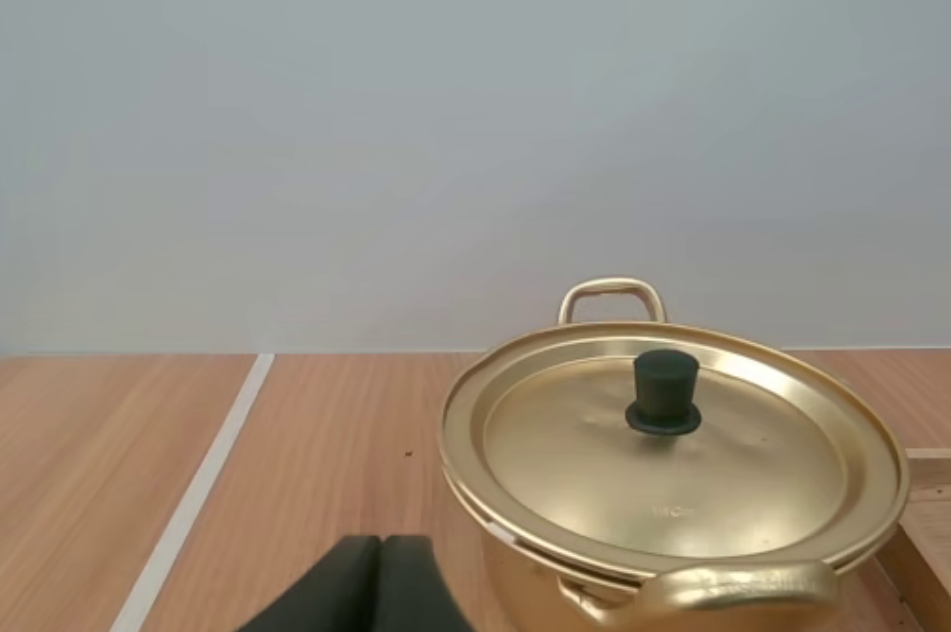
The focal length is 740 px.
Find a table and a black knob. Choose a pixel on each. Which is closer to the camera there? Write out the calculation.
Table: at (35, 498), depth ≈ 36.6 cm
Black knob: at (663, 396), depth ≈ 26.6 cm
Depths: 26.6 < 36.6
Closer to the camera: black knob
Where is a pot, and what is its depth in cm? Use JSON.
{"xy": [641, 621], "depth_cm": 21.7}
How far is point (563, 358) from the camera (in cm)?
33.5
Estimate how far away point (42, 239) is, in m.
0.462
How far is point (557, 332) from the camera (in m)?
0.344
